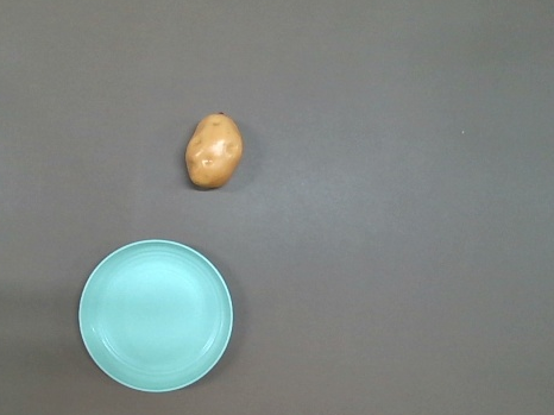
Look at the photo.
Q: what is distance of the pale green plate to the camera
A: It's about 60.4 cm away.
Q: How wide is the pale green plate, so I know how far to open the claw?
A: Close to 19.7 cm.
